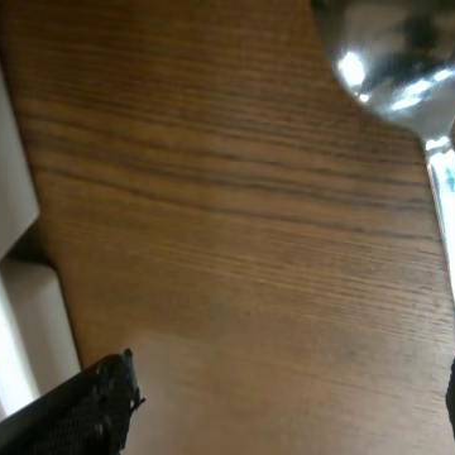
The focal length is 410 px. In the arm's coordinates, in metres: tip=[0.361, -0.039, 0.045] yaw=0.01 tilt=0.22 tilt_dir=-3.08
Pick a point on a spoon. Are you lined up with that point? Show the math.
Spoon: pixel (410, 48)
Going straight down, the gripper lands at: (322, 257)
Offset right in the image ≈ 0.021 m
Offset up in the image ≈ 0.069 m
Image right, in the arm's axes = (cos(yaw), sin(yaw)) = (cos(0.01), sin(0.01)) = (1.000, 0.010)
Image up, in the arm's axes = (-sin(yaw), cos(yaw)) = (-0.010, 1.000)
Move = offset right × image right + offset up × image up = 0.021 × (1.000, 0.010) + 0.069 × (-0.010, 1.000) = (0.020, 0.069) m
New position = tip + move = (0.361, -0.039) + (0.020, 0.069) = (0.381, 0.030) m
Length of the move = √(0.020² + 0.069²) = 0.072 m
Lined up (within 0.02 m)? 0.072 ≥ 0.02, so no
